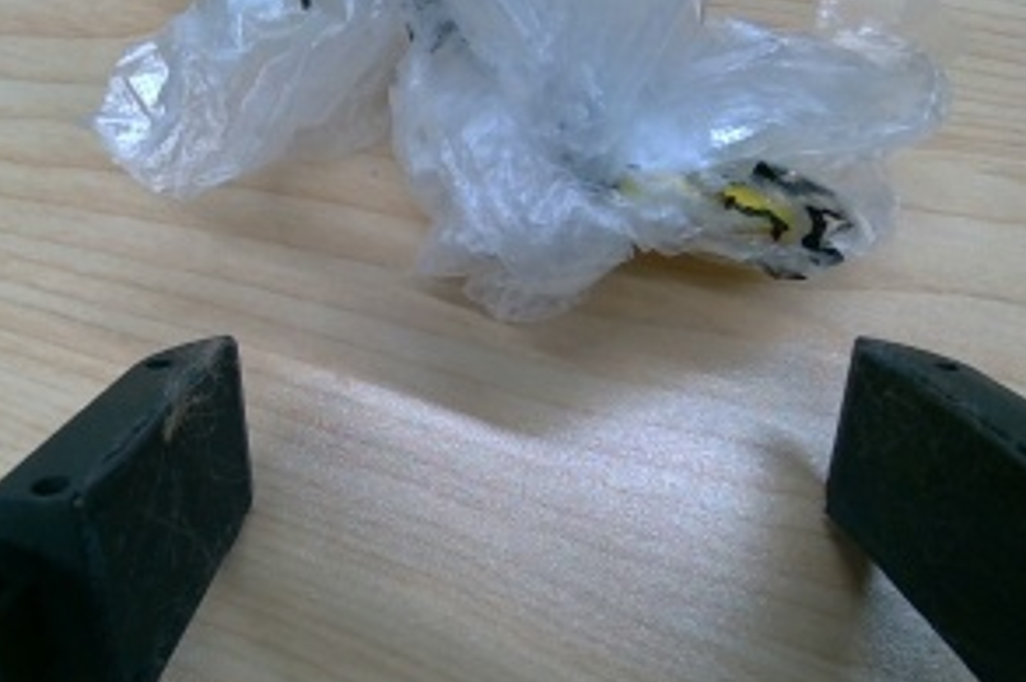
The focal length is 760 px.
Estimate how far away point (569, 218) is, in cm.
9.0
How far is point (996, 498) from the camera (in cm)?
6.6
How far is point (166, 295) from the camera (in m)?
0.115
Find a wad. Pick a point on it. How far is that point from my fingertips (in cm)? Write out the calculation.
Where the fingertips would meet: pixel (538, 400), depth ≈ 11.2 cm
Wad: pixel (562, 110), depth ≈ 9.2 cm
Forward = object depth - fingertip depth = 9.2 - 11.2 = -2.0 cm
Right of the fingertips ≈ 0.1 cm
Down from the fingertips ≈ -3.6 cm
Total distance = √(forward² + right² + down²) = √((-2.0)² + 0.1² + (-3.6)²) = 4.1 cm
